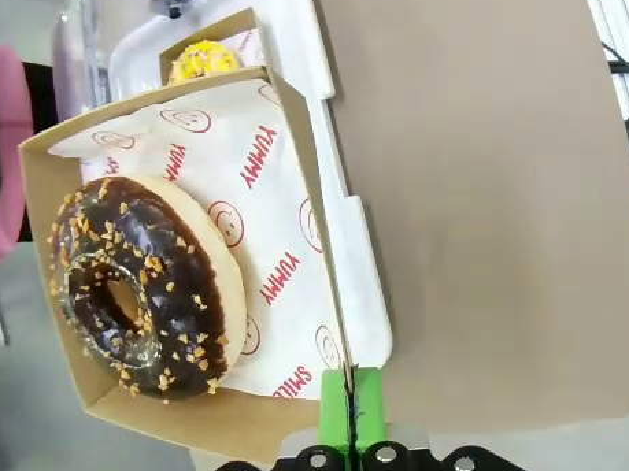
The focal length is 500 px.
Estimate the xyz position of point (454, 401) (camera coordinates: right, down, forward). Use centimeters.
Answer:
(14.1, 16.9, 46.9)

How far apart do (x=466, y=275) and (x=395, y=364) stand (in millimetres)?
122

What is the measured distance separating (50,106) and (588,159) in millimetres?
832

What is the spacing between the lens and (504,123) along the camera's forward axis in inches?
16.21

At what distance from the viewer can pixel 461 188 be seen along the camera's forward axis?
1.440 feet

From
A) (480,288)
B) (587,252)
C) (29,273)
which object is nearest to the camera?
(587,252)

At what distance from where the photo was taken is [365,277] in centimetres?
47.1

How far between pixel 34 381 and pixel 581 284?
3071 mm

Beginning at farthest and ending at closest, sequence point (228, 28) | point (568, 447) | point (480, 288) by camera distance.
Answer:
1. point (568, 447)
2. point (228, 28)
3. point (480, 288)

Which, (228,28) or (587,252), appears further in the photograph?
(228,28)

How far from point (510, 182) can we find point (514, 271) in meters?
0.08

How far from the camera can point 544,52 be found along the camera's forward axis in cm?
38.4

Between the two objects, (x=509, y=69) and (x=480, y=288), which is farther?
(x=480, y=288)

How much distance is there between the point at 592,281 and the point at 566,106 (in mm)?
157

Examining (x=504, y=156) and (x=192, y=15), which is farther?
(x=192, y=15)

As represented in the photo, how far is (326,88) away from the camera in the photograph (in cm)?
45.7

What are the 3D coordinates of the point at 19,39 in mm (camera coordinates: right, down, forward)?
(-1596, -1063, 2204)

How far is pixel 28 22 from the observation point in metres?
2.15

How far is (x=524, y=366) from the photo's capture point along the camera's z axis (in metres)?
0.43

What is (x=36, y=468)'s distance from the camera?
2.89m

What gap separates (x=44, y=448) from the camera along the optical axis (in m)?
2.74

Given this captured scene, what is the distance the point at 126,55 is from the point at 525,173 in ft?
1.65

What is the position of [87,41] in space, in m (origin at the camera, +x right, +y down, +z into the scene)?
(-0.208, -0.176, 0.395)
